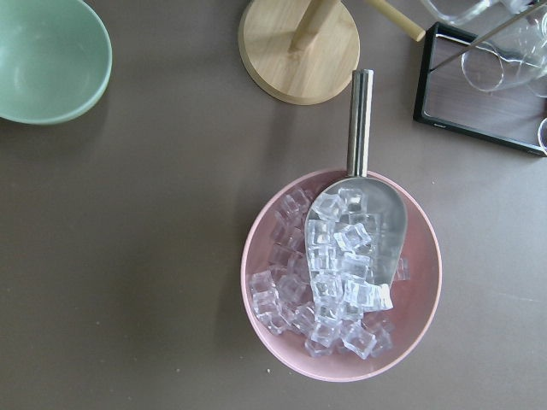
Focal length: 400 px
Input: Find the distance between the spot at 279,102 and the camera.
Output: 467 mm
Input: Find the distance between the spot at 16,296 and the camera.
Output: 390 mm
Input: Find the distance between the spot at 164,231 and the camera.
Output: 426 mm
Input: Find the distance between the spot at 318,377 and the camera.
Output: 350 mm
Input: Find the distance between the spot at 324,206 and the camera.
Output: 366 mm
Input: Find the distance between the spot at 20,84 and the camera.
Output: 395 mm
